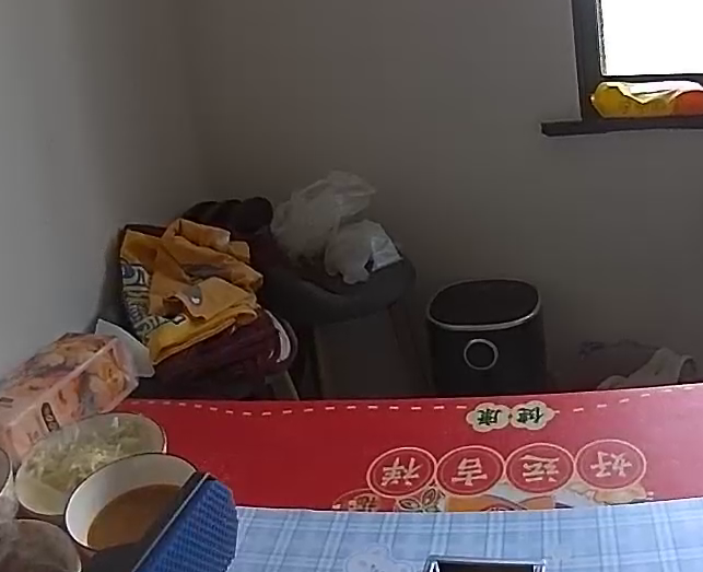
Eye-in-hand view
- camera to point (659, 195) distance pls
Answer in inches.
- 51.3 in.
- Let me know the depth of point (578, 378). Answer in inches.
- 57.6 in.
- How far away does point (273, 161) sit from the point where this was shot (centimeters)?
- 149.4 cm.
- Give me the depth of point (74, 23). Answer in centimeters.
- 105.3 cm.
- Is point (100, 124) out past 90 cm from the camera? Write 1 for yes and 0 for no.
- 1
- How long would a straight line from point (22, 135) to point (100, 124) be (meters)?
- 0.210 m.
